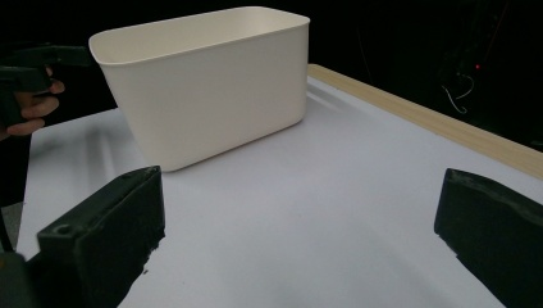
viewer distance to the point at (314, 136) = 40.4cm
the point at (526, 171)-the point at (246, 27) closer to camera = the point at (526, 171)
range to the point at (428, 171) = 32.6cm
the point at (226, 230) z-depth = 28.1cm
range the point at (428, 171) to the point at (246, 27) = 36.2cm
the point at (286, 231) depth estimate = 27.5cm
